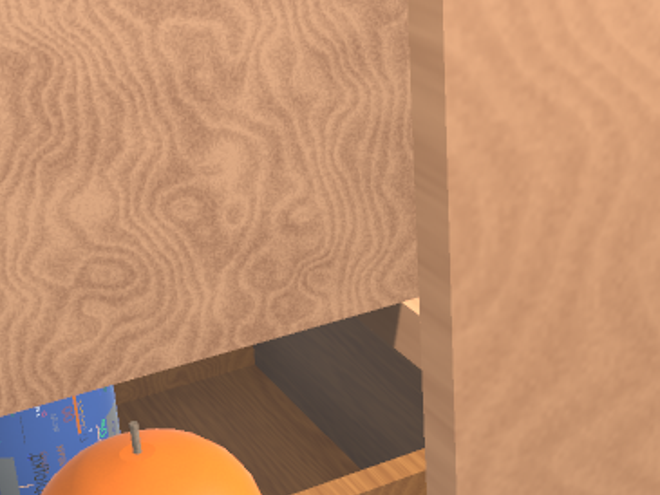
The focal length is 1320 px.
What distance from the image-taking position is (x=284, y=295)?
26.5 centimetres

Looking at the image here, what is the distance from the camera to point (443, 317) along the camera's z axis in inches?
10.29

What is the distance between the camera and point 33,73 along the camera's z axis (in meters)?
0.228

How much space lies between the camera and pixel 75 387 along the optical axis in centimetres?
25.1

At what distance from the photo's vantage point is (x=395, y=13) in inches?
10.02

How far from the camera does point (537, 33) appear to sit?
0.803 feet
